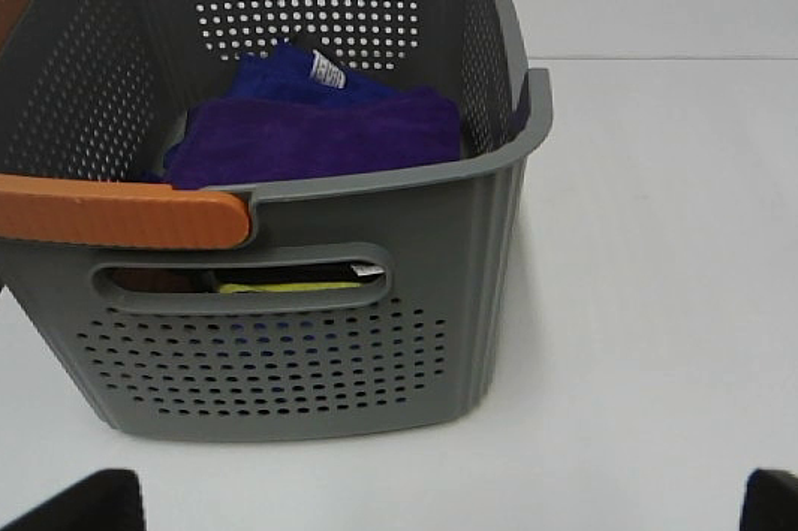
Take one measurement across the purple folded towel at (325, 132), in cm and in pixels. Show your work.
True size ≈ 18.6 cm
Endpoints: (178, 146), (459, 121)
Size in pixels = sqrt((459 - 178)^2 + (146 - 121)^2) = 282 px
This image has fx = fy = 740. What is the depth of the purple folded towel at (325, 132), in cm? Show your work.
Distance = focal length * true size / size in pixels = 740 * 18.6 / 282 = 48.8 cm
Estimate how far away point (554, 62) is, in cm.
66.8
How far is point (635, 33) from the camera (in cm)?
70.1
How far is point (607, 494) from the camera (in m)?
0.391
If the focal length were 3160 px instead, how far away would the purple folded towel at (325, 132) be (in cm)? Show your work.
Distance = focal length * true size / size in pixels = 3160 * 18.6 / 282 = 208.4 cm
